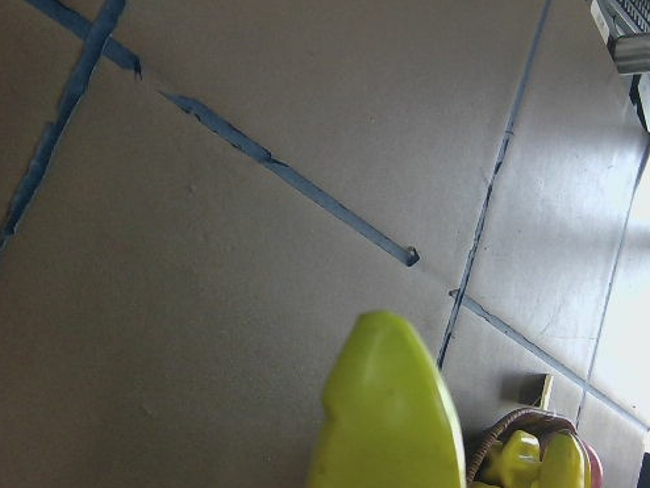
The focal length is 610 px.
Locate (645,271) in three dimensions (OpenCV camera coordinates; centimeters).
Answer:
(53.5, 4.6, 102.1)

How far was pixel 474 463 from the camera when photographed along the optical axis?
1.794ft

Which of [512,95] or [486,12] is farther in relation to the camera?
[512,95]

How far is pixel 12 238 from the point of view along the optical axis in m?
0.276

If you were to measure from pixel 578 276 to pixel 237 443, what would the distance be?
1.869 feet

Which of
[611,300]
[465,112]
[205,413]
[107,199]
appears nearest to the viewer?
[107,199]

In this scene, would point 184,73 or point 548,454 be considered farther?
point 548,454

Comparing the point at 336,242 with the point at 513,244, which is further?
the point at 513,244

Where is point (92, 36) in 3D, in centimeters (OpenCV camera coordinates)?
(-11.1, -10.0, 29.5)

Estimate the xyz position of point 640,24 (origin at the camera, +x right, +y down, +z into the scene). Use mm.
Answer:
(580, -404, 1131)

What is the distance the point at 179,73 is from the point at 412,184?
231 mm

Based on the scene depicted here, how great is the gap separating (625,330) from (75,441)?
899 mm

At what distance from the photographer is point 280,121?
390 millimetres

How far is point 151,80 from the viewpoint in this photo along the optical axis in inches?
12.61

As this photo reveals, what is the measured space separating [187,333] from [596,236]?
2.170ft

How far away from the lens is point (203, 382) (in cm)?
36.3

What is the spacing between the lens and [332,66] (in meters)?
0.420

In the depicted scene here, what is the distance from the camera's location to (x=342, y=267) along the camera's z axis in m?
0.448

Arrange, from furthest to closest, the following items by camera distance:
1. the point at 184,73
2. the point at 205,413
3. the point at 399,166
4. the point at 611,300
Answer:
the point at 611,300, the point at 399,166, the point at 205,413, the point at 184,73

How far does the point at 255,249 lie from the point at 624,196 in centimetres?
71.3

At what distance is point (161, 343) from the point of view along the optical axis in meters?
0.339

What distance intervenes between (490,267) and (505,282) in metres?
0.043

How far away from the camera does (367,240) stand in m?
0.466
